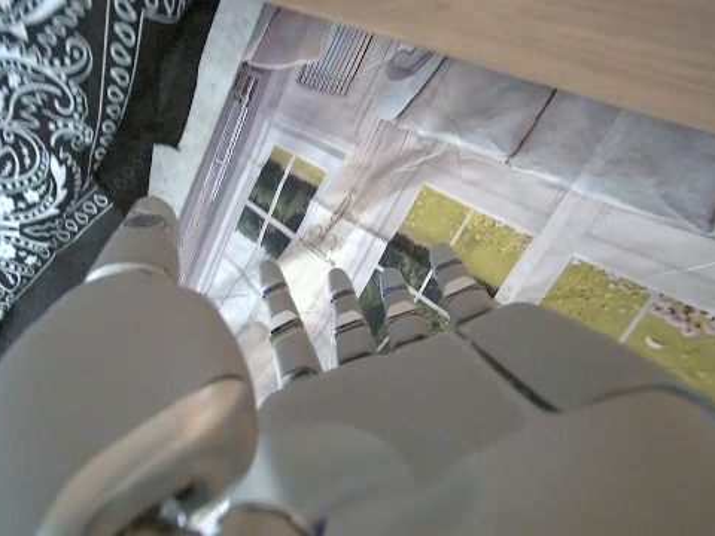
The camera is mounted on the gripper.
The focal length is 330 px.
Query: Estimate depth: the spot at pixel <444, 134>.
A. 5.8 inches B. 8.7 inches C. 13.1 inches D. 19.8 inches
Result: D
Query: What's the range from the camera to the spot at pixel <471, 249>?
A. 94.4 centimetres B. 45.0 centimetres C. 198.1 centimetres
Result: B
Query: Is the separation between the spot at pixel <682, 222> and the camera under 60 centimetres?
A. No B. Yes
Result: B
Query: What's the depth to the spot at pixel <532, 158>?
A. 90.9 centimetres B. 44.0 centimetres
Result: B
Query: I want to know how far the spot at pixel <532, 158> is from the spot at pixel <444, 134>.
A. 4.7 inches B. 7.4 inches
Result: A
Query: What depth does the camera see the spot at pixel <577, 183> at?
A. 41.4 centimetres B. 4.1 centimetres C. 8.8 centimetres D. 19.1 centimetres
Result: A
